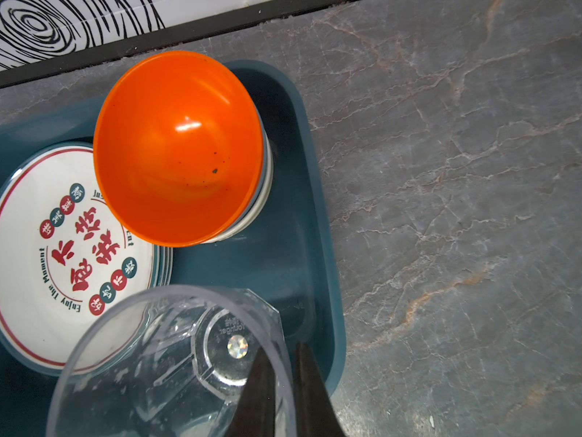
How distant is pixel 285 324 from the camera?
237 mm

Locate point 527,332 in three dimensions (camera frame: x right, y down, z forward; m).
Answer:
(0.203, 0.091, 0.219)

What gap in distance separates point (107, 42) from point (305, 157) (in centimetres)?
33.2

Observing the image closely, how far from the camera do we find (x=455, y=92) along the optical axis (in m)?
0.24

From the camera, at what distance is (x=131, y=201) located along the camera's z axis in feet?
0.53

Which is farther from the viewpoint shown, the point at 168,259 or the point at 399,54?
the point at 399,54

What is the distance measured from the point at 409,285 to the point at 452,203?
8.2 cm

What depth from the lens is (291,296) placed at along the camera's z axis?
23.7 cm

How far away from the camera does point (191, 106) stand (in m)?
0.16

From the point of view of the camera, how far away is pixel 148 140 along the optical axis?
0.17 m

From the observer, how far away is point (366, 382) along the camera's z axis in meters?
0.23

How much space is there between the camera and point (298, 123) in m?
0.18

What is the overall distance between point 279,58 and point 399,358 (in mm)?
303

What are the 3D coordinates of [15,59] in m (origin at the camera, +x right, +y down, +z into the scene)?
(-0.374, -0.202, 0.314)

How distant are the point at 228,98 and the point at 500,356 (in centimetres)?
29.4

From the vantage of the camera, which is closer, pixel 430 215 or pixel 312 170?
pixel 312 170

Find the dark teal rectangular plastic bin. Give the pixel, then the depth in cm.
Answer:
(322, 211), 17.2 cm
